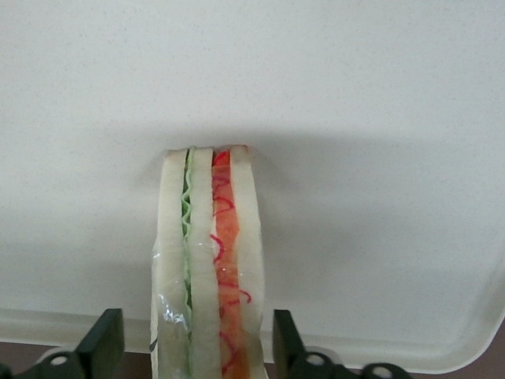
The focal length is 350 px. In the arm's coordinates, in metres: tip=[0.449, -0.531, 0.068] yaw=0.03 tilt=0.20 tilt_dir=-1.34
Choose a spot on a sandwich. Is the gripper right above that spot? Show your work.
Sandwich: at (211, 259)
Where the gripper would land: (199, 321)
Gap right in the image ~ 0.006 m
Gap up in the image ~ 0.027 m
Image right, in the arm's axes = (cos(yaw), sin(yaw)) = (cos(0.03), sin(0.03)) = (1.000, 0.030)
Image up, in the arm's axes = (-sin(yaw), cos(yaw)) = (-0.030, 1.000)
Move = gap right * image right + gap up * image up = 0.006 * (1.000, 0.030) + 0.027 * (-0.030, 1.000) = (0.005, 0.027) m
Target = tip + move = (0.449, -0.531) + (0.005, 0.027) = (0.454, -0.504) m
Length of the move = sqrt(0.005**2 + 0.027**2) = 0.027 m
Lined up (within 0.02 m)? 0.027 >= 0.02, so no
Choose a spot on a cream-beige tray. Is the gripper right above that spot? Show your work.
Cream-beige tray: at (340, 98)
Where the gripper would land: (199, 321)
Gap right in the image ~ 0.079 m
Gap up in the image ~ 0.097 m
Image right, in the arm's axes = (cos(yaw), sin(yaw)) = (cos(0.03), sin(0.03)) = (1.000, 0.030)
Image up, in the arm's axes = (-sin(yaw), cos(yaw)) = (-0.030, 1.000)
Move = gap right * image right + gap up * image up = 0.079 * (1.000, 0.030) + 0.097 * (-0.030, 1.000) = (0.076, 0.099) m
Target = tip + move = (0.449, -0.531) + (0.076, 0.099) = (0.525, -0.432) m
Length of the move = sqrt(0.076**2 + 0.099**2) = 0.125 m
Lined up (within 0.02 m)? 0.125 >= 0.02, so no
